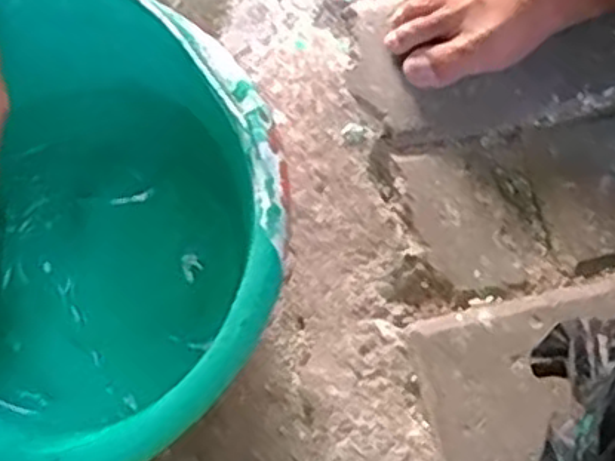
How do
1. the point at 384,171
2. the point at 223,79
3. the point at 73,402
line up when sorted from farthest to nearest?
the point at 384,171 > the point at 73,402 > the point at 223,79

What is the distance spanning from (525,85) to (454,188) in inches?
3.28

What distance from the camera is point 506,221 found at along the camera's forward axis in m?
0.518

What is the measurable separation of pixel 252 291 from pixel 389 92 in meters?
0.206

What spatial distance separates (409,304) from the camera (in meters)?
0.509

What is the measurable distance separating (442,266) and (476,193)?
51 millimetres

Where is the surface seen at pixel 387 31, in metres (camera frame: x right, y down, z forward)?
(0.051, -0.127, 0.538)

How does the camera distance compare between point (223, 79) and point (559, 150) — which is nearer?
point (223, 79)

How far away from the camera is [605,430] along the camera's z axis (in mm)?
307

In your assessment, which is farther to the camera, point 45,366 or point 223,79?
point 45,366

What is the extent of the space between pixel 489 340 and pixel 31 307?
0.854ft

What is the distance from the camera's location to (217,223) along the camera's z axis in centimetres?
52.8

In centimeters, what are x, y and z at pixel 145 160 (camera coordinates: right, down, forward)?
(-9.7, -4.3, 52.2)

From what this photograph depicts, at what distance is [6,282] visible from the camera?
0.487m

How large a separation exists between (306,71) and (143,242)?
14.9 cm

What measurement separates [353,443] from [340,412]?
0.019m

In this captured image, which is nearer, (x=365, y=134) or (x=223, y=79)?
(x=223, y=79)

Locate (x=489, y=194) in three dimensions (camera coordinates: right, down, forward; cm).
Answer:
(11.3, -2.2, 52.2)

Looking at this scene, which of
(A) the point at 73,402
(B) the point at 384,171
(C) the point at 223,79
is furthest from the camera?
(B) the point at 384,171

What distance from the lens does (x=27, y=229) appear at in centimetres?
49.5

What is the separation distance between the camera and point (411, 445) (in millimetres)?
481

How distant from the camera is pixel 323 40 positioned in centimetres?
55.3

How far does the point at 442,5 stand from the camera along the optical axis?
0.525 meters
